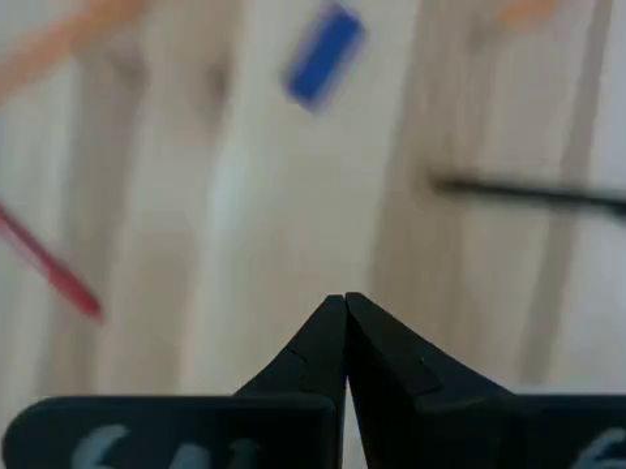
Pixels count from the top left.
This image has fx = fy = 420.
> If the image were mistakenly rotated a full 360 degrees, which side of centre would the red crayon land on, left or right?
left
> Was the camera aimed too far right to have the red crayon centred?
yes
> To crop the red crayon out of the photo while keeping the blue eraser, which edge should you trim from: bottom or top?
bottom
